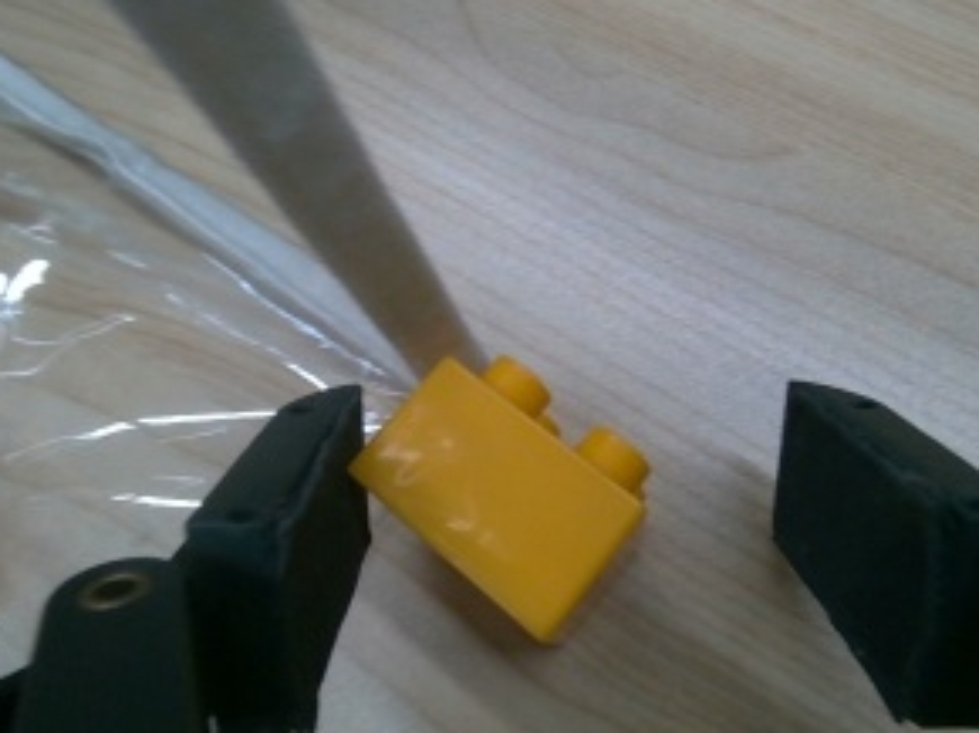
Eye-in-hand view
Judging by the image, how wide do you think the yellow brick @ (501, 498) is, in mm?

I'd put it at 19 mm.

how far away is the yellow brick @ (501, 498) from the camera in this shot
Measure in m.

The camera is 0.086 m from the yellow brick @ (501, 498).

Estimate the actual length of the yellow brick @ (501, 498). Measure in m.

0.030 m end to end.

